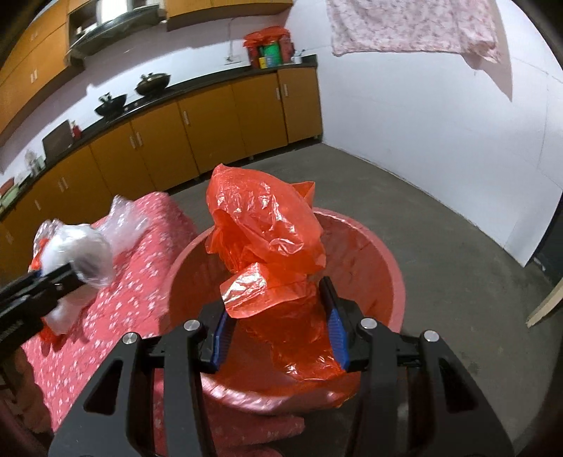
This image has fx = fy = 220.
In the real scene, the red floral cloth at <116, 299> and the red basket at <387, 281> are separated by 349 millimetres, point to point.
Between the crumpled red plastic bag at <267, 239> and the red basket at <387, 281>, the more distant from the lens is the red basket.
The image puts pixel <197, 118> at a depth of 1353 millimetres.
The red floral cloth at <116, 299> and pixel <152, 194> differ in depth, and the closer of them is the red floral cloth at <116, 299>.
